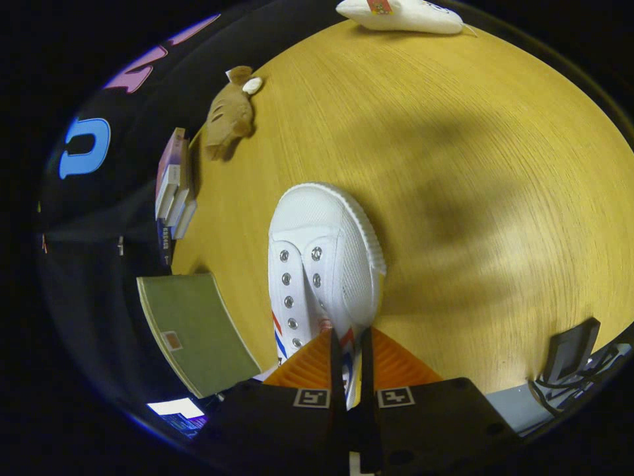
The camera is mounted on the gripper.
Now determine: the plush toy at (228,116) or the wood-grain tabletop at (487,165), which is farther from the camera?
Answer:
plush toy
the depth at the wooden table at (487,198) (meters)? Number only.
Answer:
0.132
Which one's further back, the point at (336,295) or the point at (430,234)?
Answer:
point at (430,234)
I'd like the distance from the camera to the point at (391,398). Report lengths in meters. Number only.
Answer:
0.054
